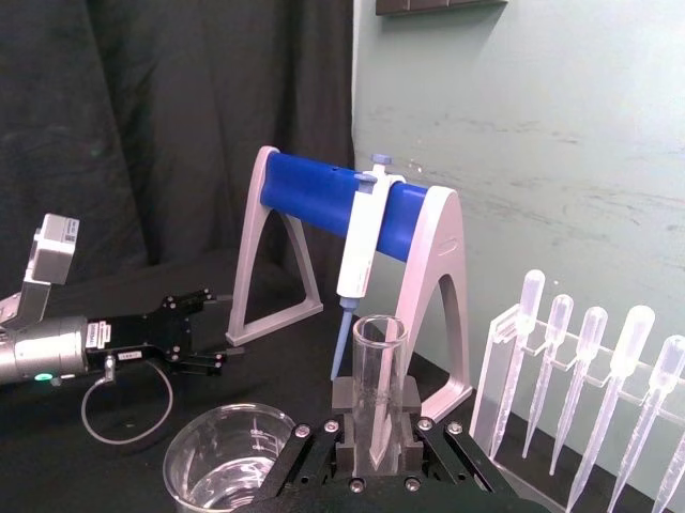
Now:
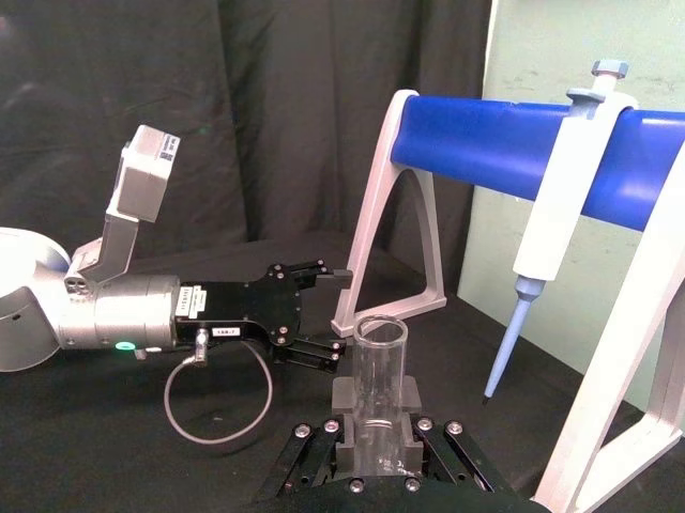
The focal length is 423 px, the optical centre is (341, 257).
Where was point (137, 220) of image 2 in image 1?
[49, 284]
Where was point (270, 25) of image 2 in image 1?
[154, 72]
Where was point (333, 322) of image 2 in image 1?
[227, 334]
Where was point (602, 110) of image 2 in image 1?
[377, 187]
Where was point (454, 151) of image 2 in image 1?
[303, 199]
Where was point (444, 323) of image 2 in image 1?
[323, 325]
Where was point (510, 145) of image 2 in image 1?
[335, 199]
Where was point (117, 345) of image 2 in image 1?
[36, 377]
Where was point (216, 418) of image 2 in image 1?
[129, 423]
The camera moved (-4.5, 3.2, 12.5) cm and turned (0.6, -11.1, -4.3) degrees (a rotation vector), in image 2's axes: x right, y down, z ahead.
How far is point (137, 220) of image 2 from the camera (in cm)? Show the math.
In image 1: (49, 284)
Lens distortion: small
With the camera's turn undone = (49, 284) rotated by (-0.6, 11.1, 4.3) degrees = (156, 269)
Shift in y = 269 − 220 = 49 px
Pixels from centre = 269 − 257 = 12 px
Depth = (focal length × move down − pixels from centre × move ahead) ÷ shift = (423 × 3.2 − 12 × 12.5) ÷ 49 = (1353.6 − 150) ÷ 49 = 1203.6 ÷ 49 = 24.6 cm
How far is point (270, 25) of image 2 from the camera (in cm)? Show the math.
In image 1: (154, 72)
Lens distortion: small
With the camera's turn undone = (154, 72) rotated by (-0.6, 11.1, 4.3) degrees = (259, 78)
Shift in y = 78 − 25 = 53 px
Pixels from centre = 78 − 257 = -179 px
Depth = (focal length × move down − pixels from centre × move ahead) ÷ shift = (423 × 3.2 − (-179) × 12.5) ÷ 53 = (1353.6 − (-2237.5)) ÷ 53 = 3591.1 ÷ 53 = 67.8 cm
